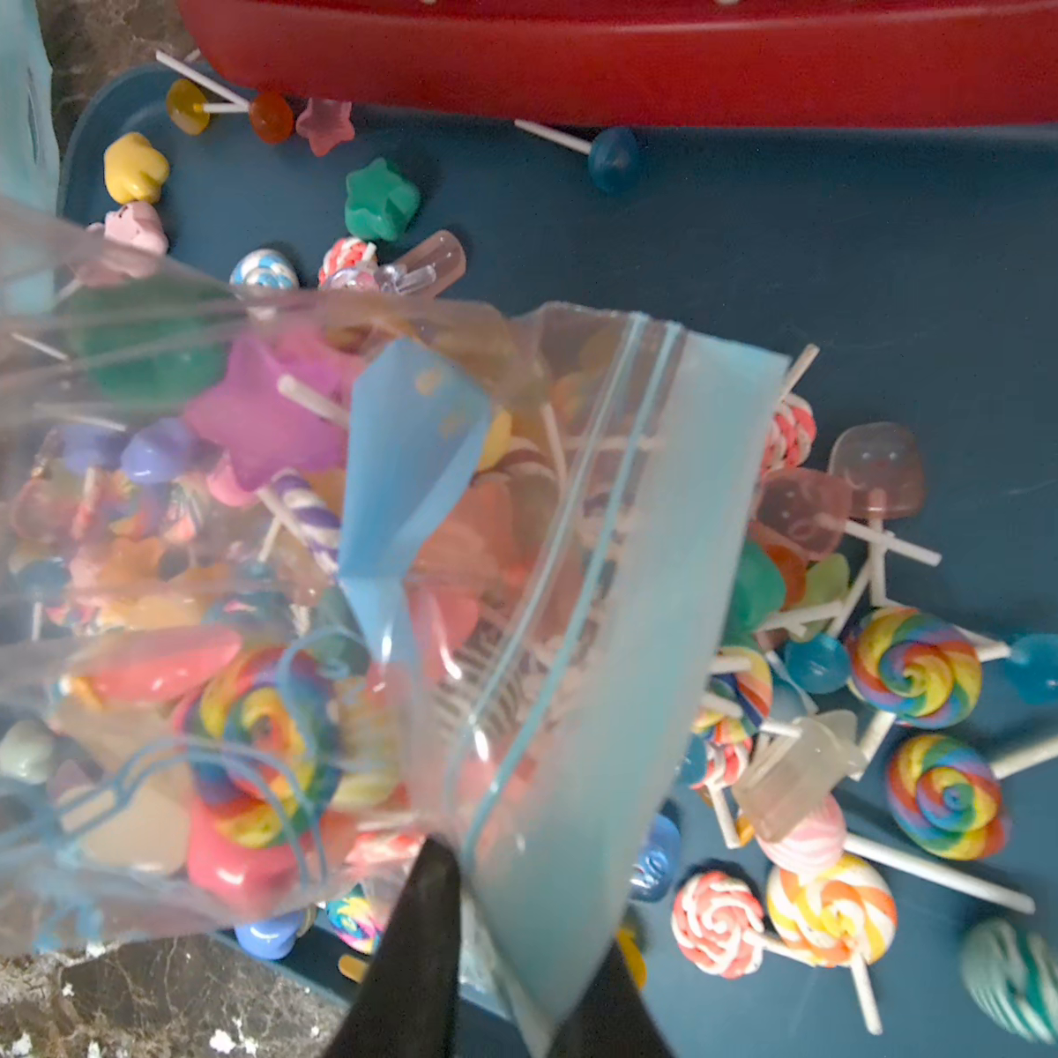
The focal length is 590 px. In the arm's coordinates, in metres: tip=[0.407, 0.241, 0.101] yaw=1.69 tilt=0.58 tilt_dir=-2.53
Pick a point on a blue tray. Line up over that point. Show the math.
Blue tray: pixel (1025, 320)
Going straight down, the gripper lands at: (579, 725)
Error right in the picture ≈ 0.109 m
Error up in the picture ≈ 0.100 m
Picture right, in the arm's axes = (cos(yaw), sin(yaw)) = (cos(1.69), sin(1.69)) = (-0.119, 0.993)
Picture up, in the arm's axes = (-sin(yaw), cos(yaw)) = (-0.993, -0.119)
Move = error right × picture right + error up × picture up = 0.109 × (-0.119, 0.993) + 0.100 × (-0.993, -0.119) = (-0.112, 0.096) m
New position = tip + move = (0.407, 0.241) + (-0.112, 0.096) = (0.295, 0.337) m
Length of the move = √((-0.112)² + 0.096²) = 0.148 m
Already lined up (within 0.02 m)? 0.148 ≥ 0.02, so no
